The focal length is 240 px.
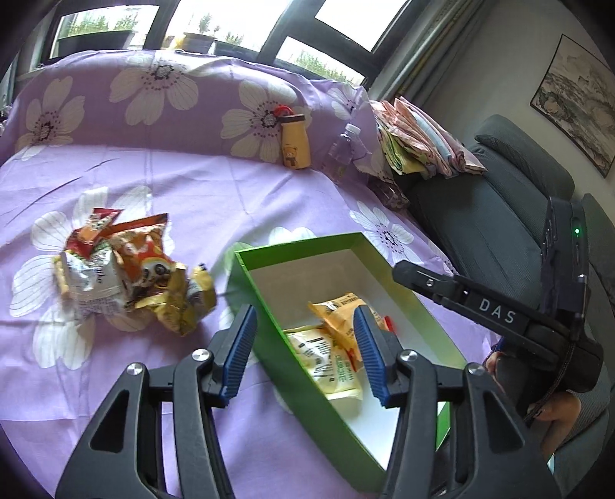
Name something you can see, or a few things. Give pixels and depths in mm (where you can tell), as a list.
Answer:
- grey sofa [500,200]: 648 mm
- purple flowered sheet [192,184]: 345 mm
- green box [269,307]
- yellow bear bottle [295,142]: 525 mm
- clear water bottle [342,150]

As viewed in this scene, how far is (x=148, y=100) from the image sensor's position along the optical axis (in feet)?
1.098

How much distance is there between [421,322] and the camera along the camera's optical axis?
281 mm

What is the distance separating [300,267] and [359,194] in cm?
41.4

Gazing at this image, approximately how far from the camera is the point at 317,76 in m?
1.085

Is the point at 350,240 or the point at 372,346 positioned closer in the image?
the point at 372,346

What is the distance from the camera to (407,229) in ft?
2.083

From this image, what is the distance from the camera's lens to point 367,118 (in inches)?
22.83

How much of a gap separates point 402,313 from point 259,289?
19.5 centimetres

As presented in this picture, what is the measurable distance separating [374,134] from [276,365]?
0.665m

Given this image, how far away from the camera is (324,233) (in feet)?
1.367

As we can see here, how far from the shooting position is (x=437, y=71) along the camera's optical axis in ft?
2.971

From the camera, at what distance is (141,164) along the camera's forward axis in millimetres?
316

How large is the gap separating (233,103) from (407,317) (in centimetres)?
54.5

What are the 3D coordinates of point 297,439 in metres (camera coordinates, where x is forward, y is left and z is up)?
(0.166, 0.010, -0.173)

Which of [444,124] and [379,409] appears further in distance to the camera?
[444,124]

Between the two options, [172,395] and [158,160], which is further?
[158,160]

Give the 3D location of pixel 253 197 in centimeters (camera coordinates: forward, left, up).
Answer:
(38.9, 9.3, 9.2)
